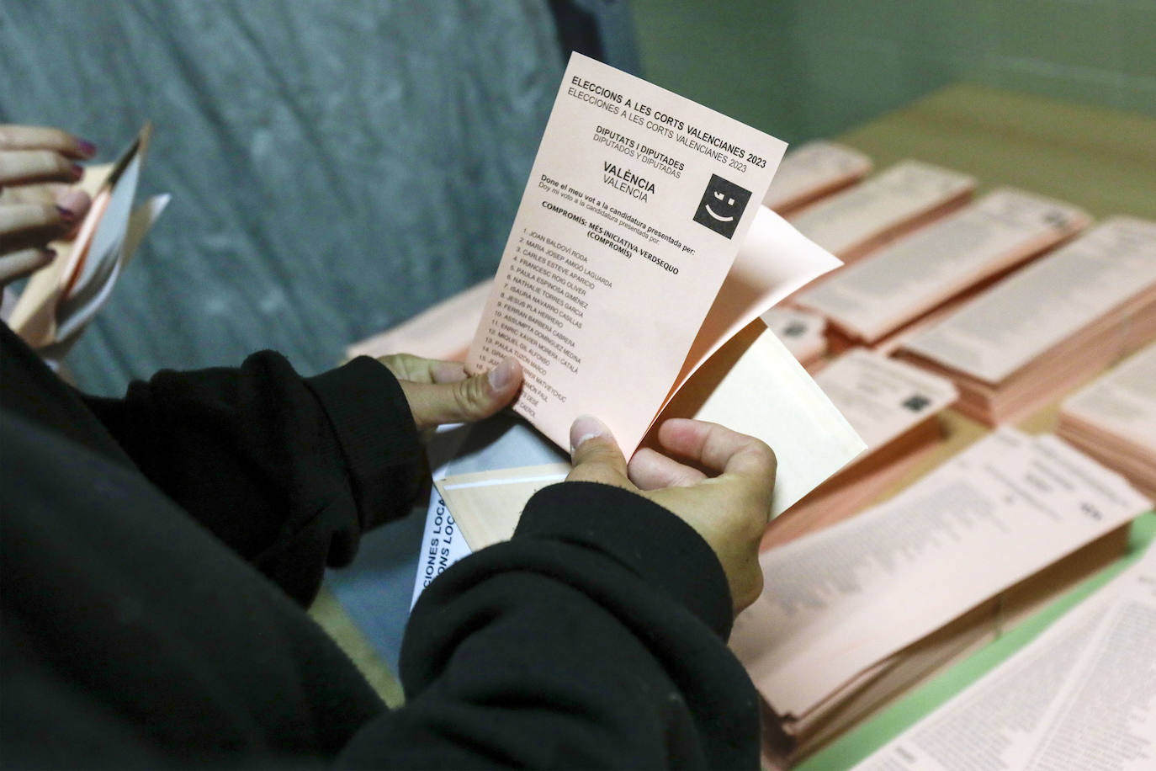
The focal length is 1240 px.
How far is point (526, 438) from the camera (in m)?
0.586
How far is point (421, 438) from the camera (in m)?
0.632
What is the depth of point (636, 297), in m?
0.519
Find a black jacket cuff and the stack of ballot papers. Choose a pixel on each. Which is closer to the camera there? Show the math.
Black jacket cuff: pixel (635, 542), depth: about 45.1 cm
Stack of ballot papers: pixel (938, 265), depth: about 92.5 cm
Compare the depths: 45.1 < 92.5
Closer to the camera: black jacket cuff
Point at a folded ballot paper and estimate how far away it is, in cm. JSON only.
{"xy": [645, 295], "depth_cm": 51.7}
